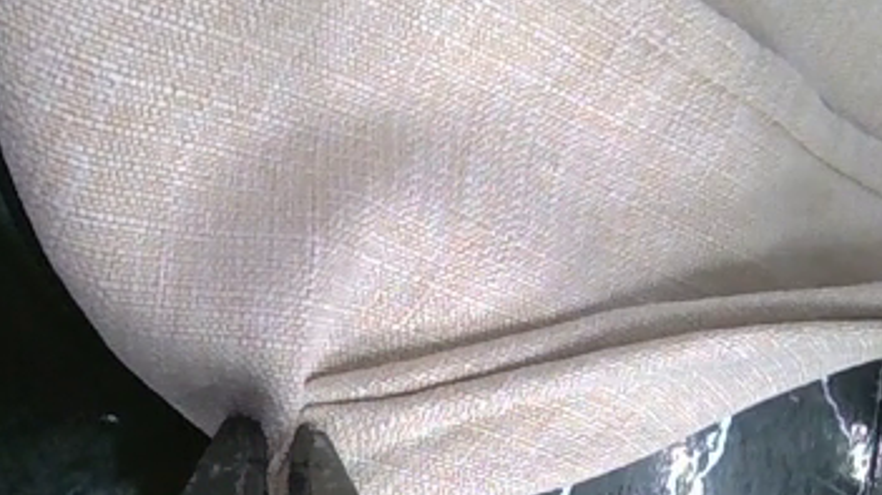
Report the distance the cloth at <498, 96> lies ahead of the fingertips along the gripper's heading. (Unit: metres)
Approx. 0.042 metres.
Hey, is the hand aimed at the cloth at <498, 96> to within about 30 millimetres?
Nope.
